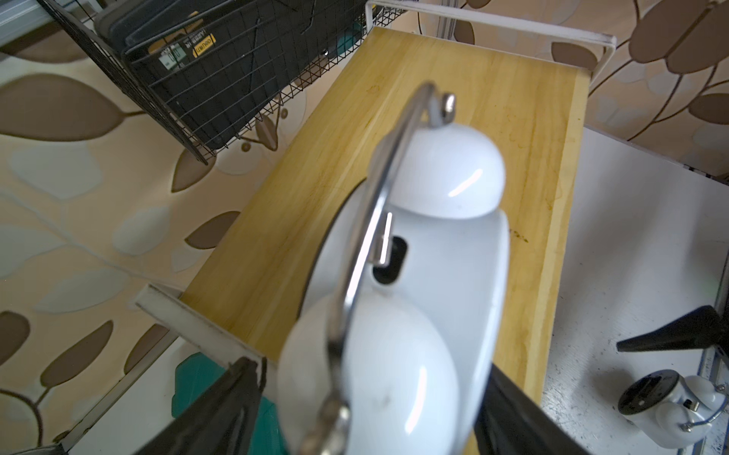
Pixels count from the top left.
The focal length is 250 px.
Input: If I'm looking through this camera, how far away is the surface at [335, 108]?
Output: 0.211 meters.
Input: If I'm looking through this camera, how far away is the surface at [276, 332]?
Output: 0.141 meters.
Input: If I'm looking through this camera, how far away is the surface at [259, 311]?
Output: 0.146 meters.
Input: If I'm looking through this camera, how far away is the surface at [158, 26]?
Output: 0.142 meters.
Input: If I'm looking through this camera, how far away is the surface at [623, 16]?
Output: 0.506 meters.
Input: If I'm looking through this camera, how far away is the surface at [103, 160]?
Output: 0.281 meters.
